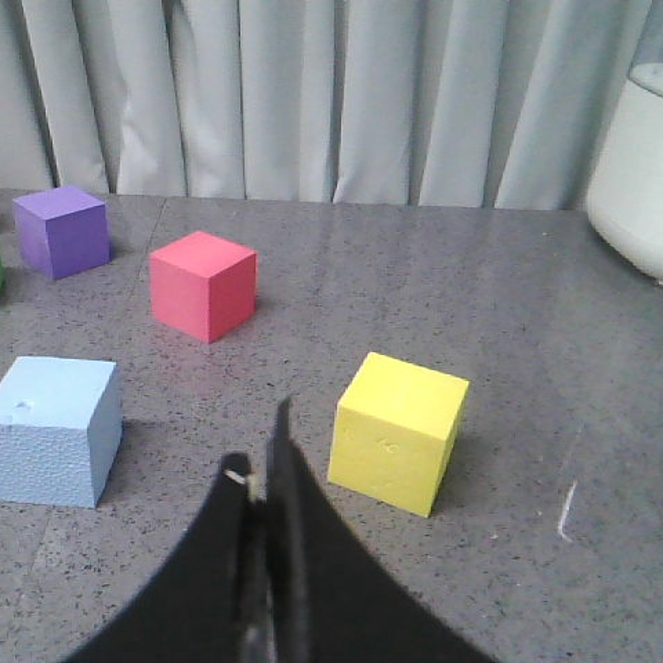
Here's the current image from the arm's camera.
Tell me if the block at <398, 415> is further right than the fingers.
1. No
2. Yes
2. Yes
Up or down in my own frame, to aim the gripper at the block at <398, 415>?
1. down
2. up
1. down
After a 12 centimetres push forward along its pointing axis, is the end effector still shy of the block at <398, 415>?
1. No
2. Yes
2. Yes
